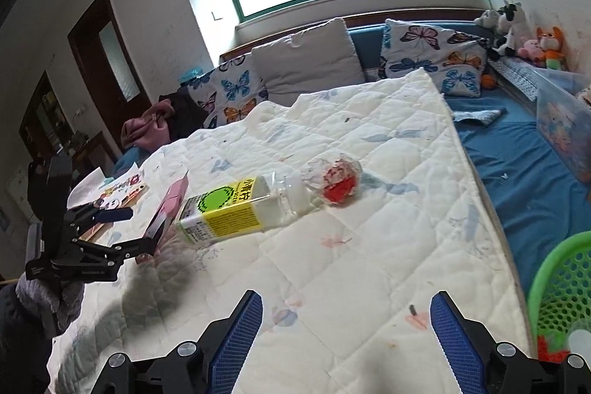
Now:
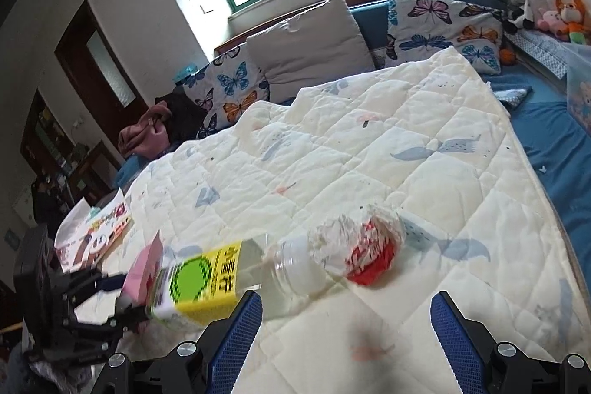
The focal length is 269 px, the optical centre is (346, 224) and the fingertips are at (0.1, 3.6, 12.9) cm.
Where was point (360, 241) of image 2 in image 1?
[333, 166]
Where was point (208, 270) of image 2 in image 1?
[231, 192]
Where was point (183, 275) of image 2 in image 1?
[209, 197]
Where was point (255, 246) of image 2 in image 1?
[265, 182]
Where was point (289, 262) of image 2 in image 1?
[288, 187]
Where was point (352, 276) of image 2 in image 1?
[327, 191]
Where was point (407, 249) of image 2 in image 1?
[364, 187]
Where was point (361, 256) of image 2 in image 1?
[333, 175]
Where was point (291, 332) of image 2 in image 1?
[283, 236]
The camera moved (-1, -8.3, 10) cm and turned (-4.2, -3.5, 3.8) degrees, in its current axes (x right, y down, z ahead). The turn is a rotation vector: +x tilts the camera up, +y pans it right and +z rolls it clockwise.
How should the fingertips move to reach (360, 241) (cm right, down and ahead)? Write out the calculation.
In image 1: (333, 166)
Lens distortion: small
Without the rotation = (333, 166) rotated by (4.2, 3.5, -3.8) degrees = (345, 146)
Shift in y = 146 - 241 = -95 px
Pixels from centre = 146 - 224 = -78 px
Depth = (focal length · move down - pixels from centre · move ahead) / shift = (269 · (-8.3) - (-78) · 10) / (-95) = (-2232.7 - (-780)) / (-95) = -1452.7 / (-95) = 15.3 cm
Right of the camera = (x - centre x) · depth / focal length = (360 - 346) · 15.3 / 269 = 0.8 cm
Down from the camera = (y - centre y) · depth / focal length = (241 - 224) · 15.3 / 269 = 1.0 cm
Offset = (right, down, depth) - fingertips = (0.8, 1.0, 15.3) - (0.1, 3.6, 12.9) = (0.7, -2.6, 2.4) cm
Between the fingers? no
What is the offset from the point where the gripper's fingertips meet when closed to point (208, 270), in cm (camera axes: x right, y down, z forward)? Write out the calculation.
In image 1: (231, 192)
Lens distortion: too large to triangulate
Estimated depth ≈ 18.1 cm
Right of the camera ≈ -10.3 cm
Down from the camera ≈ 3.5 cm
Offset = (right, down, depth) - fingertips = (-10.3, 3.5, 18.1) - (0.1, 3.6, 12.9) = (-10.4, -0.1, 5.2) cm
Between the fingers? no
